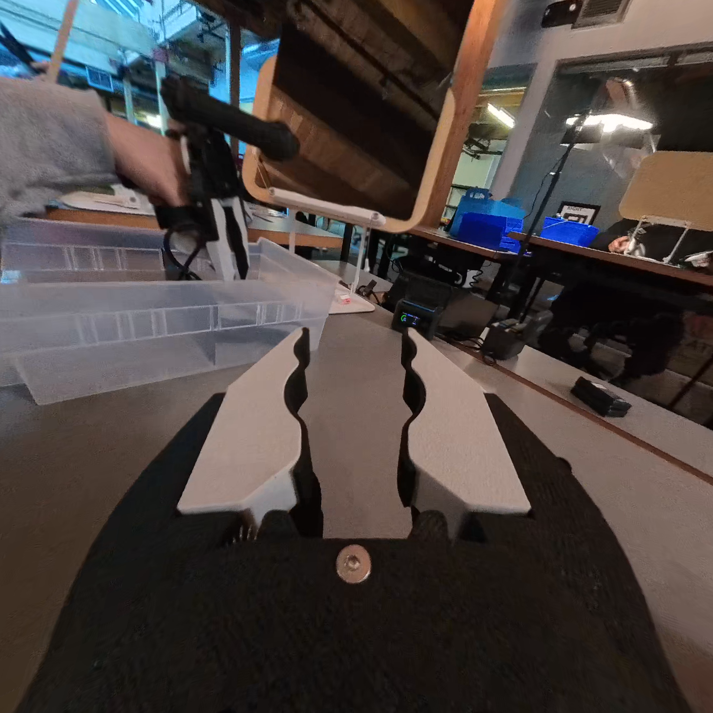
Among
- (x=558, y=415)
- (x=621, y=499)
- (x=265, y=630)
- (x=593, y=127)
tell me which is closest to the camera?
(x=265, y=630)

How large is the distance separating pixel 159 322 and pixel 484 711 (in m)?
0.29

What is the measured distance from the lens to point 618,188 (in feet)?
9.42

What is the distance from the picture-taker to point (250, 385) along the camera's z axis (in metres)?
0.10

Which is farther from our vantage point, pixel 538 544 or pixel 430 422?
pixel 430 422

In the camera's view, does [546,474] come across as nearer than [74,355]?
Yes

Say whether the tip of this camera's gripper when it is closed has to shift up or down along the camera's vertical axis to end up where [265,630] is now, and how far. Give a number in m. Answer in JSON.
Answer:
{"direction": "down", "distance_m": 0.053}

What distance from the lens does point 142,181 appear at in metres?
0.29

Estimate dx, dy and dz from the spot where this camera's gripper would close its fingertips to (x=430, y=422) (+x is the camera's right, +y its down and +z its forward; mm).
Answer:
(21, 32, -70)

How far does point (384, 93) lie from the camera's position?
48.2 centimetres

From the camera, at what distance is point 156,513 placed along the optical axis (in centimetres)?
6.2

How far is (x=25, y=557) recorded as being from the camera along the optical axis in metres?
0.15

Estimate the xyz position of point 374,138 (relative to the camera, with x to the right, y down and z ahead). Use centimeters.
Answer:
(3.0, -36.0, 49.4)

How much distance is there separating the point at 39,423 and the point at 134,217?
51.4 cm

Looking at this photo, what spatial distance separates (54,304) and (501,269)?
83.04 inches

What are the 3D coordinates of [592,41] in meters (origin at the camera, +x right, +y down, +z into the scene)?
(2.169, -2.892, 2.745)

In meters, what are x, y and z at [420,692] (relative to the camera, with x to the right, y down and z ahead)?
(0.008, 0.043, 0.038)

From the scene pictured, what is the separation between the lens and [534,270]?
5.912ft

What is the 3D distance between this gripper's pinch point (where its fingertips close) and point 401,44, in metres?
0.57

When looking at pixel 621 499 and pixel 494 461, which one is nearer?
pixel 494 461

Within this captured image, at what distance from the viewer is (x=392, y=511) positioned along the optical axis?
0.707 feet

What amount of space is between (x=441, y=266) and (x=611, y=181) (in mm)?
1953

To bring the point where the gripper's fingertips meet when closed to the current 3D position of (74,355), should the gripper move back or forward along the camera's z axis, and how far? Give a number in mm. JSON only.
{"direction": "forward", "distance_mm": 75}

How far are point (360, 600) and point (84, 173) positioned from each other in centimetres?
37.8

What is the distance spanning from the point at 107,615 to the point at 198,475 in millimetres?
26

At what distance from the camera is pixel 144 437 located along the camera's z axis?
0.750ft

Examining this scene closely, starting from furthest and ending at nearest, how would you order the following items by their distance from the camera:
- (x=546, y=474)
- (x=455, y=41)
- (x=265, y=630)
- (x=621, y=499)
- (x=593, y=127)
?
1. (x=593, y=127)
2. (x=455, y=41)
3. (x=621, y=499)
4. (x=546, y=474)
5. (x=265, y=630)
